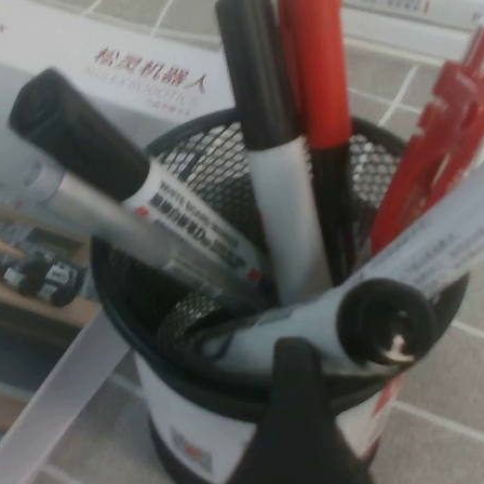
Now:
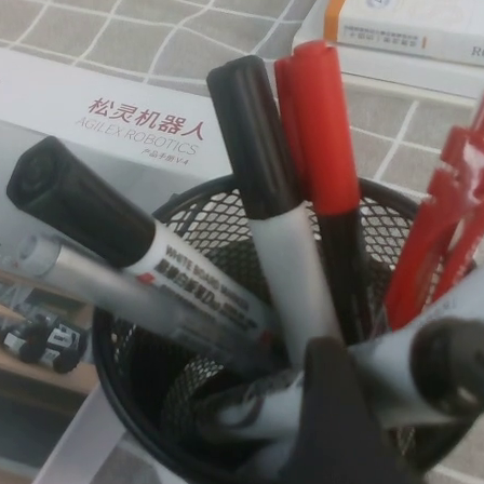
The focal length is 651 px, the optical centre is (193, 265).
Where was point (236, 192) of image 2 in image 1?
[234, 126]
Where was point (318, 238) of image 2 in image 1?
[311, 176]
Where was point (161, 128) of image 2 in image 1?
[164, 79]
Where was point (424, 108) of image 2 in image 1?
[424, 73]
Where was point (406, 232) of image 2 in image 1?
[393, 169]
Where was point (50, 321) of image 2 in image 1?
[48, 258]
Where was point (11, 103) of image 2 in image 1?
[17, 50]
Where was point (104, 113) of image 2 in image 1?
[109, 63]
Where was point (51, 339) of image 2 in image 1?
[49, 275]
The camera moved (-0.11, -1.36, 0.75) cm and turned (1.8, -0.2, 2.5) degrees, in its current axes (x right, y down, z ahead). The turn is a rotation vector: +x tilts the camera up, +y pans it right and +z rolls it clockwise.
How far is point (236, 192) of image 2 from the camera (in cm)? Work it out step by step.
Same point in image 1: (234, 126)
Lens distortion: small
With the camera's turn undone = (234, 126) rotated by (-1.8, 0.2, -2.5) degrees = (230, 146)
Parallax in y = 146 - 192 = -46 px
Pixels from centre = 146 - 265 = -119 px
Depth = (focal length * move down - pixels from centre * move ahead) / parallax = (651 * (-1.36) - (-119) * 0.75) / (-46) = (-885.36 - (-89.25)) / (-46) = -796.11 / (-46) = 17.3 cm
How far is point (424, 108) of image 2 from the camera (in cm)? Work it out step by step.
Same point in image 1: (424, 73)
Lens distortion: small
With the camera's turn undone = (424, 73) rotated by (-1.8, 0.2, -2.5) degrees = (416, 85)
Parallax in y = 85 - 108 = -23 px
Pixels from centre = 85 - 265 = -180 px
Depth = (focal length * move down - pixels from centre * move ahead) / parallax = (651 * (-1.36) - (-180) * 0.75) / (-23) = (-885.36 - (-135)) / (-23) = -750.36 / (-23) = 32.6 cm
